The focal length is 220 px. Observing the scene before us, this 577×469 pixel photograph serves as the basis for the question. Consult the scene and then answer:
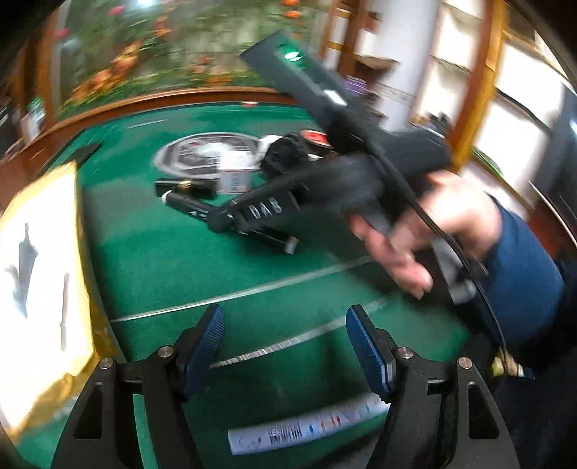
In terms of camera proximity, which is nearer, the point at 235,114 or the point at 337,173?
the point at 337,173

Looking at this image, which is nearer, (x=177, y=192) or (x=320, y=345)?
(x=320, y=345)

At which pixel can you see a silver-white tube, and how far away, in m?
(307, 429), 0.099 m

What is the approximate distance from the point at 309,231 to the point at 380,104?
1771 mm

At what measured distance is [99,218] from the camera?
18.1 centimetres

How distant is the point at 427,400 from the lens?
4.5 cm

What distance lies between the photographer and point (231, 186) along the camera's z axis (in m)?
0.227

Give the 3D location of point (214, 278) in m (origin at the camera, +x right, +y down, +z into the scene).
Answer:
(-0.055, 0.023, 0.165)

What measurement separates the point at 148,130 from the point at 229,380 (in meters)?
0.514

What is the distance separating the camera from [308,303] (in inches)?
6.46

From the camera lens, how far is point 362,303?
17.1 cm

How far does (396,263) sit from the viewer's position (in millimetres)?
128

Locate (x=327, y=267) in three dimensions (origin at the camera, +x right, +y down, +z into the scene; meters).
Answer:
(0.037, 0.017, 0.192)

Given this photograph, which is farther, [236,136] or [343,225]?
[236,136]

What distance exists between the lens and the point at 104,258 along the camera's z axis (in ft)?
0.496

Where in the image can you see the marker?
(285, 244)

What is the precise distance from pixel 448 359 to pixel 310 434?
0.139 metres

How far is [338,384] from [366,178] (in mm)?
124

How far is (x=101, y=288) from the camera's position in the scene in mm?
132
